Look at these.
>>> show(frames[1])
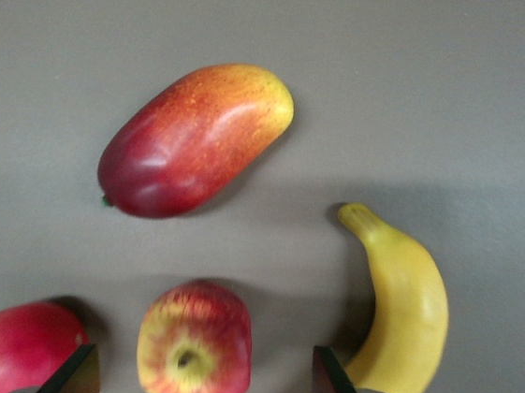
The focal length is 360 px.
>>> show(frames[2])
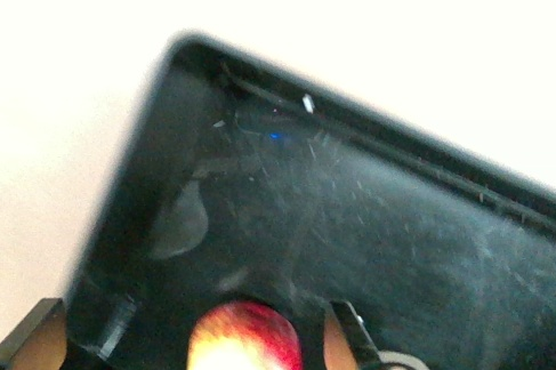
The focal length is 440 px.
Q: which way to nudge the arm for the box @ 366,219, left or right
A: Right.
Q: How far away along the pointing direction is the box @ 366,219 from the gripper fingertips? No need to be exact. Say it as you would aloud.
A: Twelve centimetres.
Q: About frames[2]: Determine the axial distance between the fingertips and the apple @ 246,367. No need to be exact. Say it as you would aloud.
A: Six centimetres.
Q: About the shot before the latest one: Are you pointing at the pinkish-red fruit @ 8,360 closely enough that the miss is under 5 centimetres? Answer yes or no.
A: No.
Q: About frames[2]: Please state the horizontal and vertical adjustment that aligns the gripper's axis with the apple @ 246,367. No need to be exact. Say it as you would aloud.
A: Two centimetres to the right; five centimetres down.
